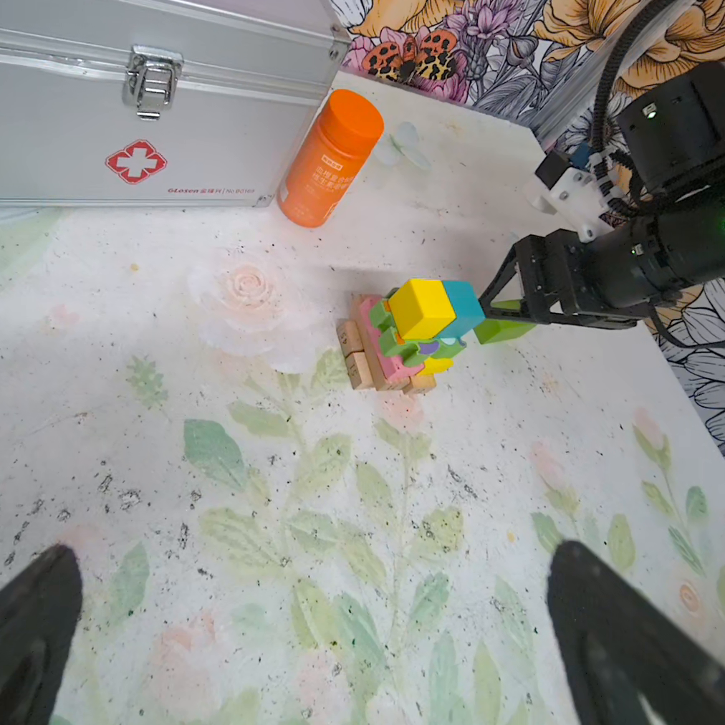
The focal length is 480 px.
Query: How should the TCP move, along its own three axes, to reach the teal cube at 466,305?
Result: Right by 11.2 centimeters / down by 7.4 centimeters / forward by 25.1 centimeters.
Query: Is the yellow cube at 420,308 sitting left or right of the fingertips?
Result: Right.
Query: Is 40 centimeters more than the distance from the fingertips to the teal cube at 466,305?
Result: Yes.
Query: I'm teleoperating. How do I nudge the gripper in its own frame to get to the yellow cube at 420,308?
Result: Right by 7.3 centimeters / down by 6.6 centimeters / forward by 23.0 centimeters.
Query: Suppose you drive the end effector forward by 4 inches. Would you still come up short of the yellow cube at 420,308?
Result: Yes.
